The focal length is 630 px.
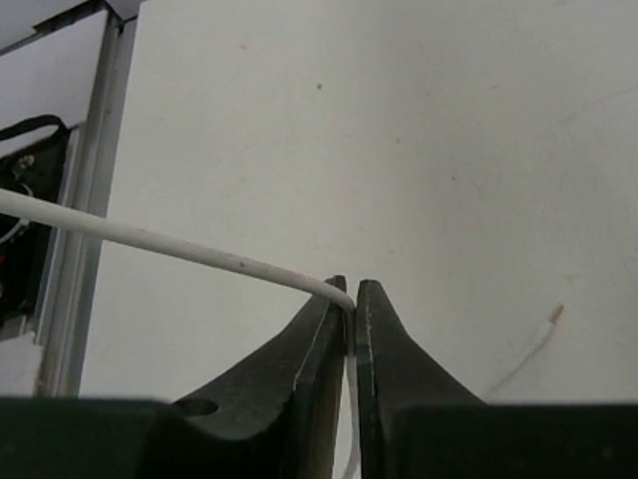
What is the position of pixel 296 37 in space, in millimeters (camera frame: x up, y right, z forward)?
(188, -20, 581)

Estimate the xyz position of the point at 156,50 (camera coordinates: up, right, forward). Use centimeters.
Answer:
(20.0, -17.0, 66.9)

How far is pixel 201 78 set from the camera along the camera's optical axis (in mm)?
610

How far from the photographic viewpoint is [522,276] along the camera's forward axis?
1.202 ft

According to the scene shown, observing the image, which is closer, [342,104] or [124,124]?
[342,104]

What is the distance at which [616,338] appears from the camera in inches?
12.77

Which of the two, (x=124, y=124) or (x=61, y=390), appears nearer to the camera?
(x=61, y=390)

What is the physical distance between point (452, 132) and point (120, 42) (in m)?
0.46

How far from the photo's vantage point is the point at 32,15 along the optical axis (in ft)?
2.56

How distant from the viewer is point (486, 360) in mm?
350

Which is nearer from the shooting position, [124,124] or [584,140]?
[584,140]

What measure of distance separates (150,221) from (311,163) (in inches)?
5.79

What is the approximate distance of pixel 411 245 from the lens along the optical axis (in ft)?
1.35

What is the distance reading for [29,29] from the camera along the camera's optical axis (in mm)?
797

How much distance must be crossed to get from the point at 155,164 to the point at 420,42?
25.7 centimetres

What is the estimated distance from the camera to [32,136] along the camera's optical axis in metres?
0.67

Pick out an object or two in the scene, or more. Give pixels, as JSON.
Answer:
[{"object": "cord", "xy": [108, 237]}]

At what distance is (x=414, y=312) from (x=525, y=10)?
26.8 cm
